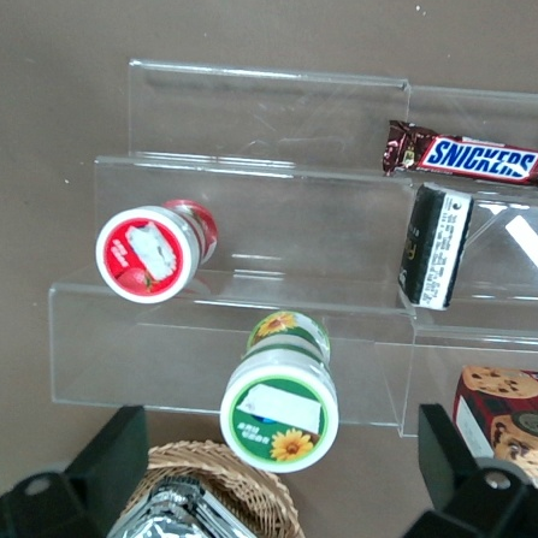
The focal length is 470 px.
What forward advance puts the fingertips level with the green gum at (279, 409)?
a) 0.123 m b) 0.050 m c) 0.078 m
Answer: b
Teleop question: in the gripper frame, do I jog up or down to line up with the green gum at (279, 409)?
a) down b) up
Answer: a
